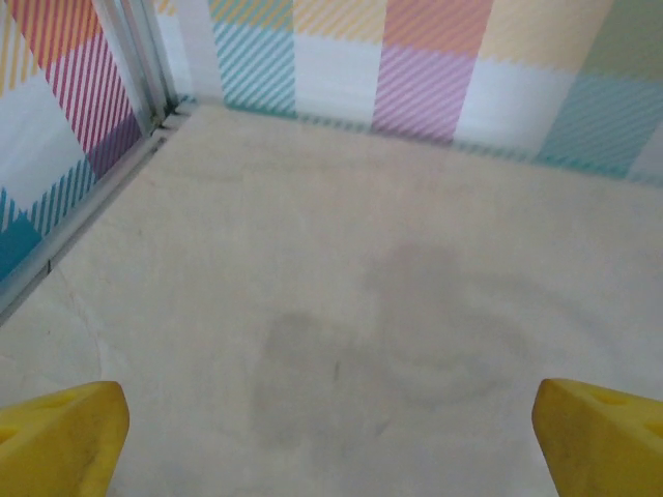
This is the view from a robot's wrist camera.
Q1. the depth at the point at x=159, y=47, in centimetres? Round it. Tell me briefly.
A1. About 44 centimetres.

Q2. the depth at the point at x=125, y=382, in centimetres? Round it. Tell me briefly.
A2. About 25 centimetres.

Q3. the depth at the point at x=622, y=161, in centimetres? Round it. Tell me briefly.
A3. About 40 centimetres.

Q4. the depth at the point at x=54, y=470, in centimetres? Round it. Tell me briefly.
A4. About 7 centimetres.

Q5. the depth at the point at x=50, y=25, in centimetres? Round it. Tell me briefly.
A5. About 34 centimetres.

